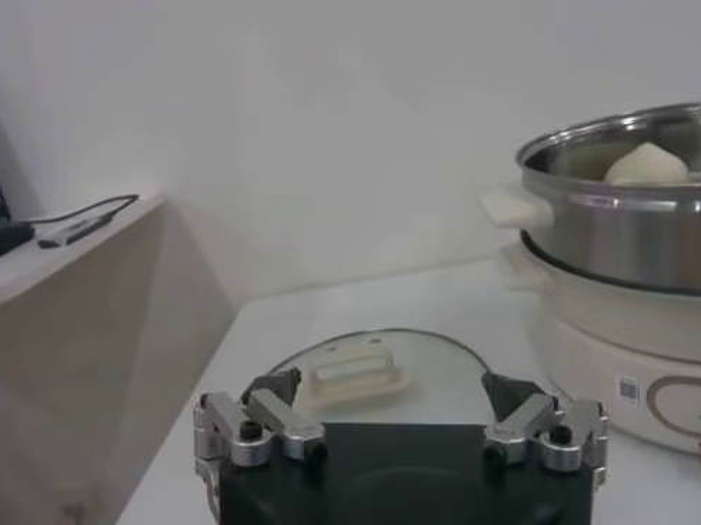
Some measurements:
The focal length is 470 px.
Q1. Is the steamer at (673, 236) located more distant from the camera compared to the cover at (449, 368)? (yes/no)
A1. No.

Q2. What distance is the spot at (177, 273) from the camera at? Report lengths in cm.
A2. Around 79.3 cm.

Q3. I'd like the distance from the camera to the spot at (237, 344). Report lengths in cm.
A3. Around 66.5 cm.

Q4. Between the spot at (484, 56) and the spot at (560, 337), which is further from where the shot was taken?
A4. The spot at (484, 56).

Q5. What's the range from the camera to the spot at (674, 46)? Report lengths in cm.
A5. Around 59.0 cm.

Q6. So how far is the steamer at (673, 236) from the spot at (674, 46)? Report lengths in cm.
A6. Around 46.8 cm.

